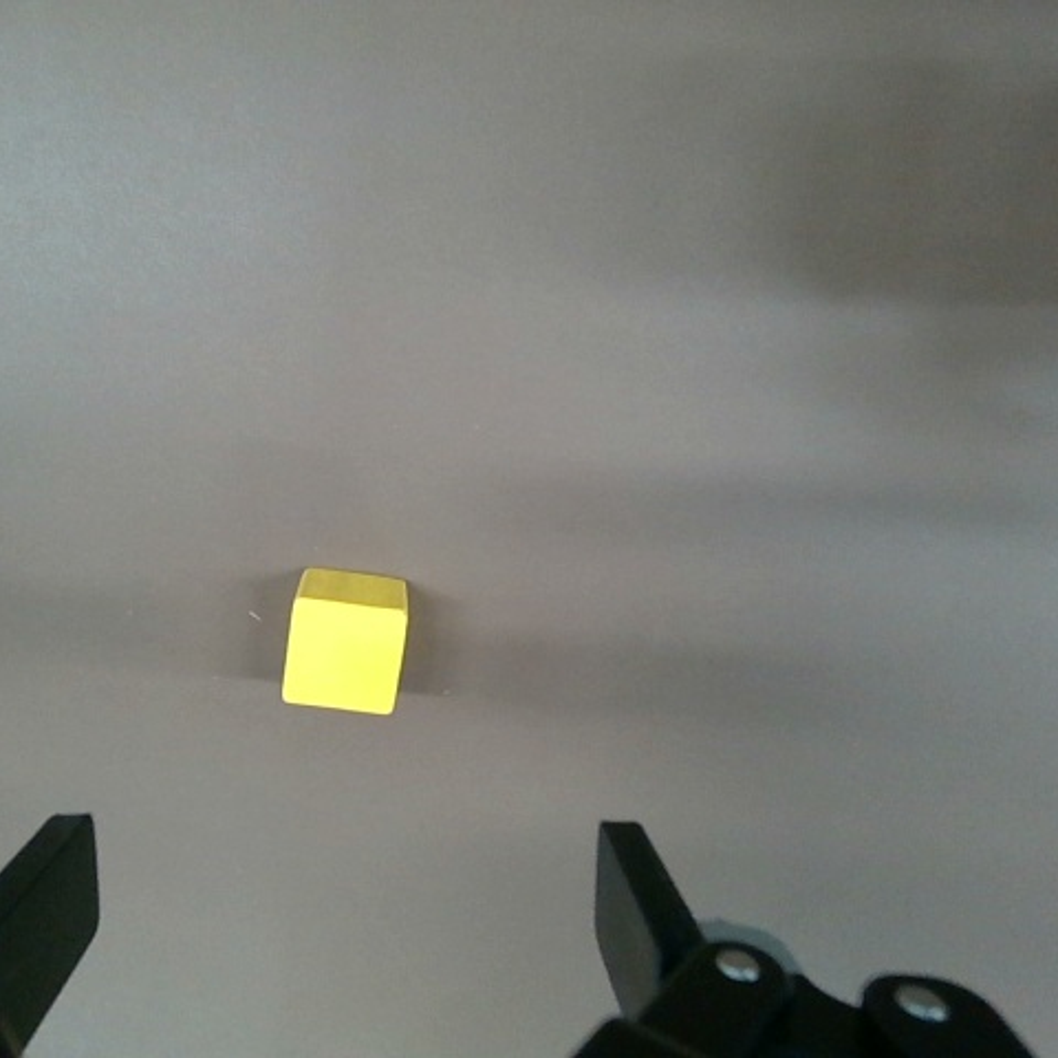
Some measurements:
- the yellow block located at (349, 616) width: 5.0 cm
